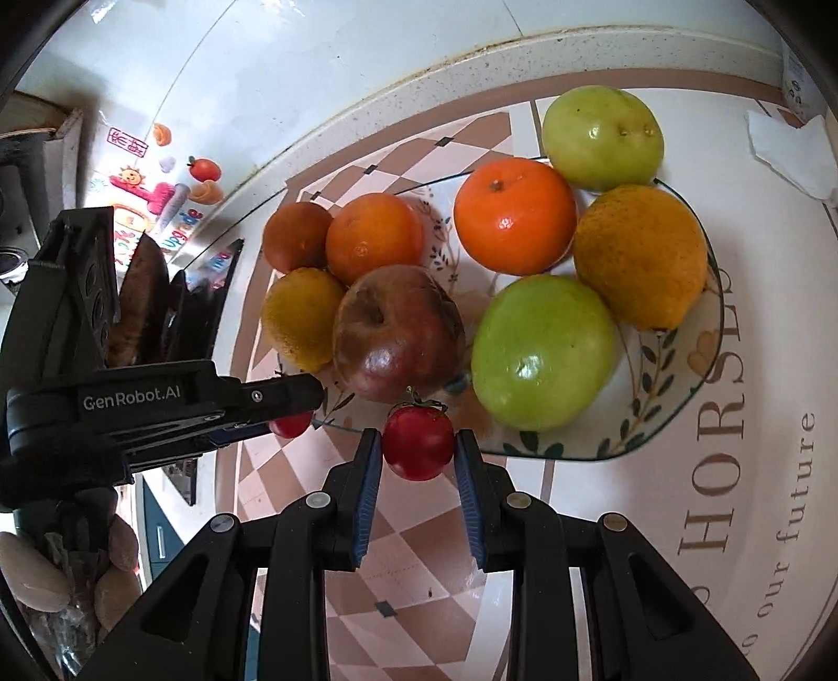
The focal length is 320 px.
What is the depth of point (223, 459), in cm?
30.6
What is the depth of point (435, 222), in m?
0.199
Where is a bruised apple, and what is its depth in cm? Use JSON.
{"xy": [399, 337], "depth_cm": 13.0}
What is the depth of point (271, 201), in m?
0.401
